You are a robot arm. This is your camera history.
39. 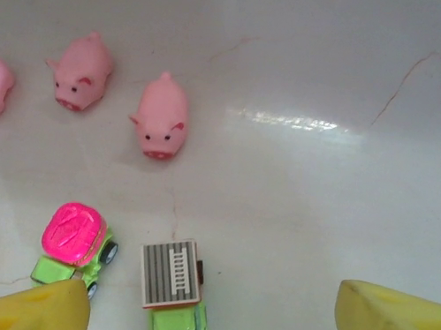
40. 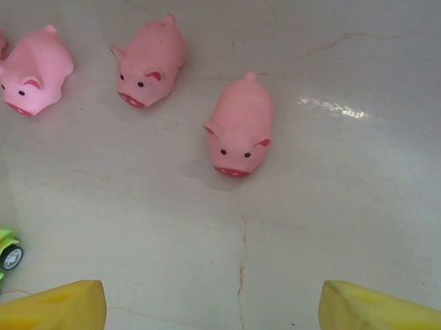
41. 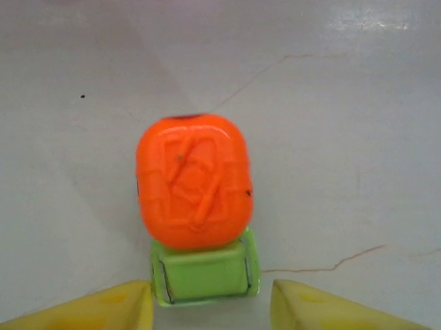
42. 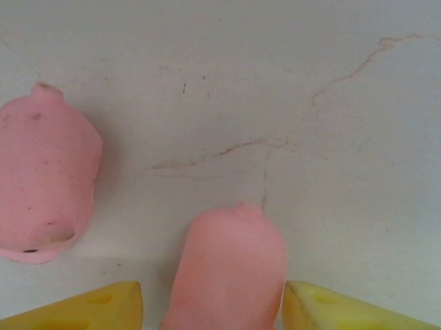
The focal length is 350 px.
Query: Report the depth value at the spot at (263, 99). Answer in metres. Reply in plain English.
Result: The camera depth at the spot at (263, 99) is 0.109 meters.
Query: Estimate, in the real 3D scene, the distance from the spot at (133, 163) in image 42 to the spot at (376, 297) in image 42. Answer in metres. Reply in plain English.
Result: In the real scene, the spot at (133, 163) in image 42 and the spot at (376, 297) in image 42 are separated by 0.090 meters, point to point.
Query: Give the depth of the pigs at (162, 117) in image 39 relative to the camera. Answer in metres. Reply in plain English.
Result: From the look of it, the pigs at (162, 117) in image 39 is 0.196 meters from the camera.
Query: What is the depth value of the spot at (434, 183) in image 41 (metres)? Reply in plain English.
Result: The spot at (434, 183) in image 41 appears at a camera distance of 0.108 meters.
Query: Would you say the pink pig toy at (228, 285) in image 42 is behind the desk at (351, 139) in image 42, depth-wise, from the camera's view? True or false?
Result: False.
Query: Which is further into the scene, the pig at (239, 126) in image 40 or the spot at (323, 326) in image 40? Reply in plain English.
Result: Of the pig at (239, 126) in image 40 and the spot at (323, 326) in image 40, the one farther from the camera is the pig at (239, 126) in image 40.
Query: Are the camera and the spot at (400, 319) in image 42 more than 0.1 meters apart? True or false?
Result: False.
